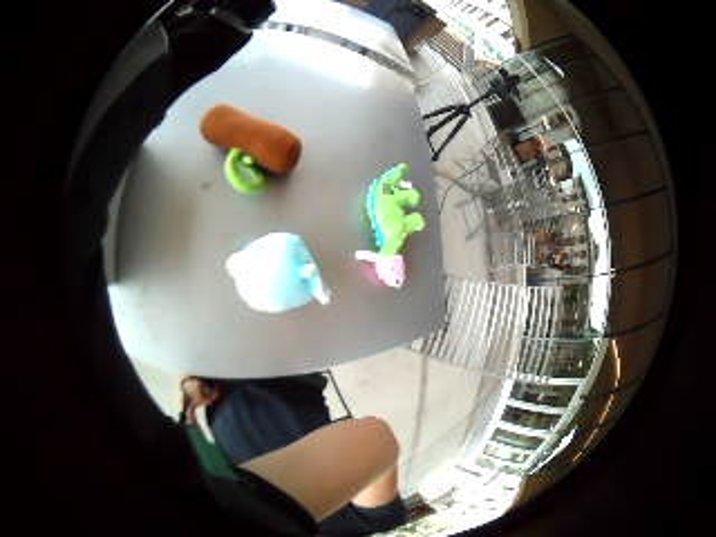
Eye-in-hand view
Input: Out of the spot at (437,242) and the spot at (350,139), which one is the farther away?
Output: the spot at (437,242)
Input: How far apart, point to point, are the spot at (309,365) and the spot at (231,247), in cm?
Output: 30.8 cm
Input: i need the depth for the spot at (309,365)
I need it in cm.
Output: 34.2 cm
